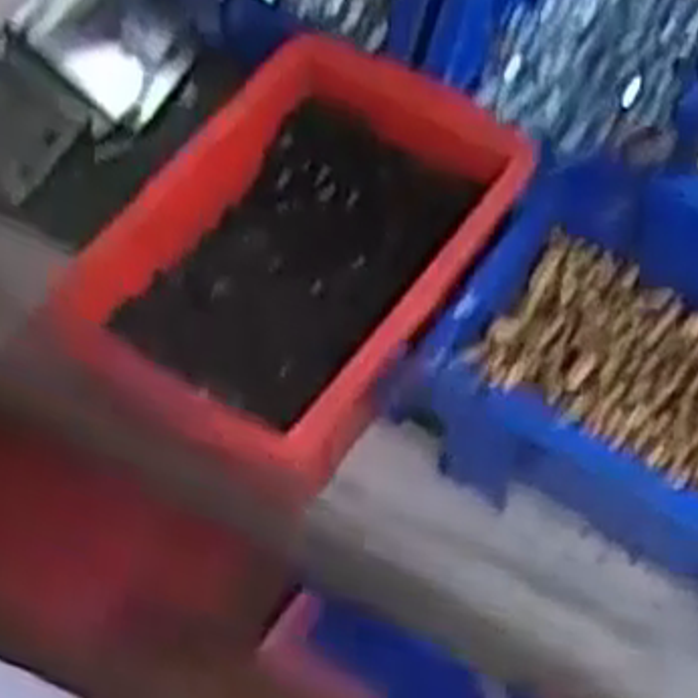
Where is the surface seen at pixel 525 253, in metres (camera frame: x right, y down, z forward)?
(0.057, -0.031, 0.513)

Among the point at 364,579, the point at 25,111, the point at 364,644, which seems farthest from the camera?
the point at 364,644

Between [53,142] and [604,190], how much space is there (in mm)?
216

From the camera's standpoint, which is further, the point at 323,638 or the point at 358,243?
the point at 323,638

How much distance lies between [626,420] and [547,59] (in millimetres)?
142

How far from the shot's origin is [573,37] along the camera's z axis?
22.67 inches

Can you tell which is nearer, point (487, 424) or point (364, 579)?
point (487, 424)

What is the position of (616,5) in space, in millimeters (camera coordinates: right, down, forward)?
(96, -123, 573)

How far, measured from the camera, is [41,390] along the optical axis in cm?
55.5

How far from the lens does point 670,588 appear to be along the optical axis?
1.559 feet

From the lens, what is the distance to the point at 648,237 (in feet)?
1.625

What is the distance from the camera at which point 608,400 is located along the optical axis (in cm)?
48.2

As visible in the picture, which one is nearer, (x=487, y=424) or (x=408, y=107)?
(x=487, y=424)

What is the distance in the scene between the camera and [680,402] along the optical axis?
19.18 inches

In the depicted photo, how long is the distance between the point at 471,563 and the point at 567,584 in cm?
3.1

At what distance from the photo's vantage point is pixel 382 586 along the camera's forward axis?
1.693ft

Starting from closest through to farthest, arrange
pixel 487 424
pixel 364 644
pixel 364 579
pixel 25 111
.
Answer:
pixel 487 424 < pixel 364 579 < pixel 25 111 < pixel 364 644

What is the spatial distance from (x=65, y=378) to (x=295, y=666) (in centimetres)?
33.7

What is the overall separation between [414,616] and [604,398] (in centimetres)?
9.9

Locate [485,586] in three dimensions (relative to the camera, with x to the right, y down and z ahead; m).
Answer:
(0.043, 0.075, 0.491)

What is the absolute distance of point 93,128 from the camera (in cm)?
59.0

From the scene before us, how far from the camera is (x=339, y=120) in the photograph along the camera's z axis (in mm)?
535

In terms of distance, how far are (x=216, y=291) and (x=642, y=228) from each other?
5.41 inches
